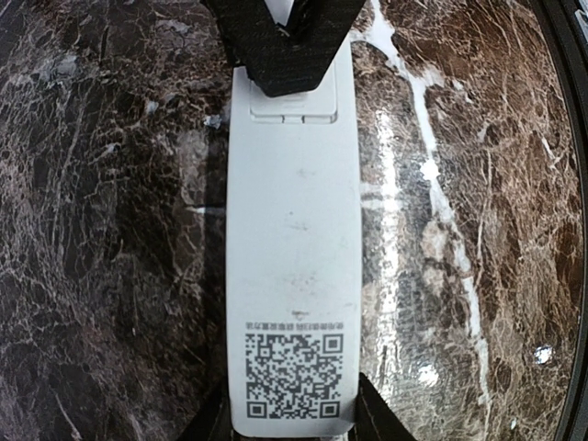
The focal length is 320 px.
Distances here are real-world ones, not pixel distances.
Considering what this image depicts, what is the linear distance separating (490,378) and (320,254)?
9.8 centimetres

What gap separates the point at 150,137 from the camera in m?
0.100

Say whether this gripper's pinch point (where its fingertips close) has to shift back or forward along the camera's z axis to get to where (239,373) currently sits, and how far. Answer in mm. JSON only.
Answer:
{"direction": "back", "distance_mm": 17}

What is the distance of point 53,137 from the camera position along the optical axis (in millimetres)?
98

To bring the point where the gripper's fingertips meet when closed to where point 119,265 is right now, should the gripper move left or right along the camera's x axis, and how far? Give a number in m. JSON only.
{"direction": "left", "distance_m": 0.059}

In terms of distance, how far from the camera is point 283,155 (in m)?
0.080

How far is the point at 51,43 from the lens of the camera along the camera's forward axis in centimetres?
10.1

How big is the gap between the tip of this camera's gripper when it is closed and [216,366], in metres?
0.027

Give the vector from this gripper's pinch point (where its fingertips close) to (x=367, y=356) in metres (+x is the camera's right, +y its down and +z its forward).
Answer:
(0.025, -0.008, 0.006)

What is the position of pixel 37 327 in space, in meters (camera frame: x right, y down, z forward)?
(-0.097, 0.041, 0.092)

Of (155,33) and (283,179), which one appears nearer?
(283,179)

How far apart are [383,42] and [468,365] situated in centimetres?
13.2

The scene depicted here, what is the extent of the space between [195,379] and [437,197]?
106 mm

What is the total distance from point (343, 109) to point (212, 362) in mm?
88

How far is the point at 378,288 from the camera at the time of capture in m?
0.101

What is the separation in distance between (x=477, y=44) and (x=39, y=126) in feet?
0.643

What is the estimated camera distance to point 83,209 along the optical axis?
9.7 centimetres

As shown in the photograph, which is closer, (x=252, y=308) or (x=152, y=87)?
(x=252, y=308)

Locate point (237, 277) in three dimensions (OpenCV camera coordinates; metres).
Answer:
(-0.012, 0.014, 0.077)

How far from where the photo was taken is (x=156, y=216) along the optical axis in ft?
0.323

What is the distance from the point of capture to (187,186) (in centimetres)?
10.0

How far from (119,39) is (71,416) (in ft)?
0.511

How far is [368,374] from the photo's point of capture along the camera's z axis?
9.8cm

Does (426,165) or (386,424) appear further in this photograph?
(426,165)

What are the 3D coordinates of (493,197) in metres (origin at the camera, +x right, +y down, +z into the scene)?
(0.082, -0.010, 0.106)
